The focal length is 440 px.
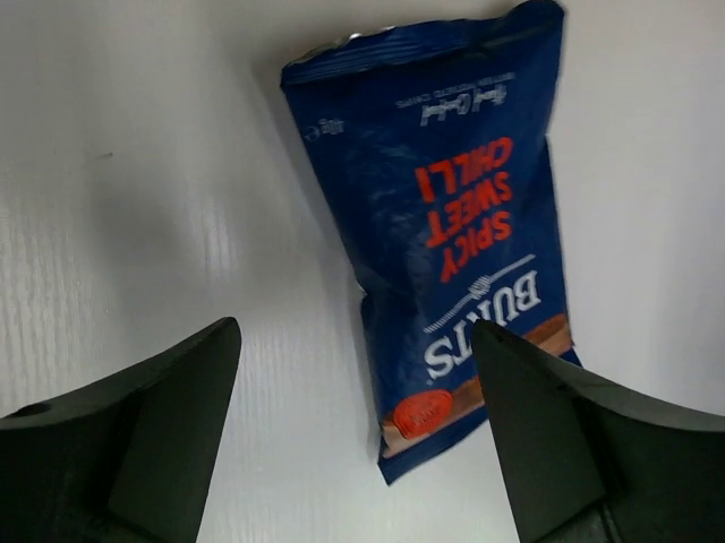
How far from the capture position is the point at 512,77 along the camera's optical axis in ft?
0.58

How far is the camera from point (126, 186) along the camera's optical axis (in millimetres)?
150

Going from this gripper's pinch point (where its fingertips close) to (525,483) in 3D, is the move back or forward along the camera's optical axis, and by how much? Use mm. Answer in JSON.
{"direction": "back", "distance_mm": 43}

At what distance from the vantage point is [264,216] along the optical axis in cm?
17.4

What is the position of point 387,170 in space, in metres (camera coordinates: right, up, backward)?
(0.009, 0.038, -0.160)

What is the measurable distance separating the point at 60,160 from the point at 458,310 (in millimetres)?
155

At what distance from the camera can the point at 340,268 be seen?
0.631ft

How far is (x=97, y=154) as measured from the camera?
0.14 m

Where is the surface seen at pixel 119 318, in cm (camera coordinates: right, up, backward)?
(-8.8, -1.5, -15.8)

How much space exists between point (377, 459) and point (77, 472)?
0.17 m

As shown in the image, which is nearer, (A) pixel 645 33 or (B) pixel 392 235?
(B) pixel 392 235

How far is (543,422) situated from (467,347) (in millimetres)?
103

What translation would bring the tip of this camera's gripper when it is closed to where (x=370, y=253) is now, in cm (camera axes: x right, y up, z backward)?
(0.4, 2.8, -2.0)

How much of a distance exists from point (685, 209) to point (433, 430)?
9.45 inches

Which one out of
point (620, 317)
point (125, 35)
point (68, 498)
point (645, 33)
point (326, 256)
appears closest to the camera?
point (68, 498)

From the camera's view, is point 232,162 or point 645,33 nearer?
point 232,162

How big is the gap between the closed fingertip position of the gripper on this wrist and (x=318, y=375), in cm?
5.8

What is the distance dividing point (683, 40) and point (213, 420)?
12.96 inches

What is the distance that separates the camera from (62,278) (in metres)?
0.15

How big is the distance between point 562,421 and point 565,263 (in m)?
0.19

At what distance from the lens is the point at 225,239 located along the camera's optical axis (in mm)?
169

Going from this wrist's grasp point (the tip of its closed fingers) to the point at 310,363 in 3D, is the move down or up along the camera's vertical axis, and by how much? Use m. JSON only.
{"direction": "down", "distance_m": 0.020}

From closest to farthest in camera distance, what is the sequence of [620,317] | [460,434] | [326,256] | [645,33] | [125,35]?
[125,35] < [326,256] < [460,434] < [645,33] < [620,317]

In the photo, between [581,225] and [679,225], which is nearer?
[581,225]

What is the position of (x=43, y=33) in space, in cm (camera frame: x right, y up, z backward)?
(-9.7, 7.4, -13.3)

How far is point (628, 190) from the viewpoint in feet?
0.88

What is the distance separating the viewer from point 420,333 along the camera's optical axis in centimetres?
17.9
